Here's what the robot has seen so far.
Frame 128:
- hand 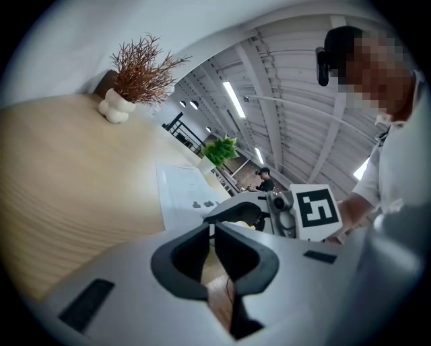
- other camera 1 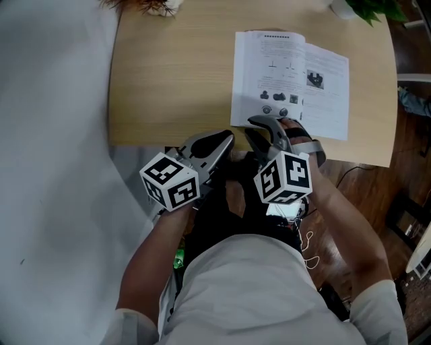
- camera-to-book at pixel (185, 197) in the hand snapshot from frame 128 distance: 0.24 m
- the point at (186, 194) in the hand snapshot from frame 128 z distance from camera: 0.25 m
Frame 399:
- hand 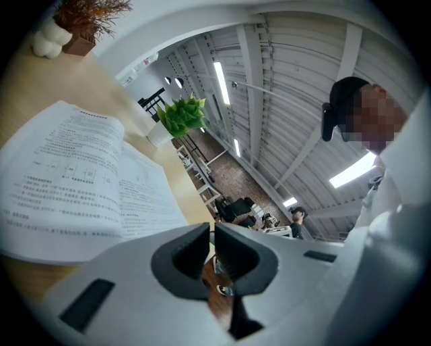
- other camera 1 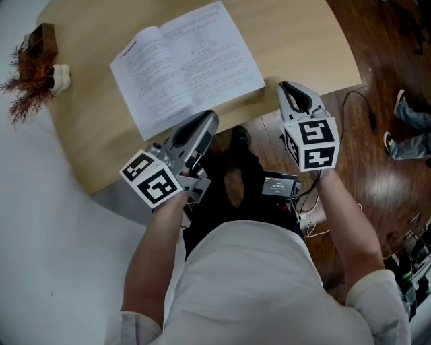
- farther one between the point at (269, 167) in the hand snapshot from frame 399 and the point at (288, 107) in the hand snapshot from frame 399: the point at (269, 167) in the hand snapshot from frame 399
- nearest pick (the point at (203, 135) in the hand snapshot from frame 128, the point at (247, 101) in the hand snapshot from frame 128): the point at (247, 101) in the hand snapshot from frame 128
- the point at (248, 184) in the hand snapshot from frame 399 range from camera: 4.38 m
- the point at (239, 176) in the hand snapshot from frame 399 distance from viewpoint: 4.48 m
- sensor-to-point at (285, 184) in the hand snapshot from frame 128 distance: 3.93 m
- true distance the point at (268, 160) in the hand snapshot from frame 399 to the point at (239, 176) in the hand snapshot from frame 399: 1.43 m
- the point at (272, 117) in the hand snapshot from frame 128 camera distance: 2.29 m
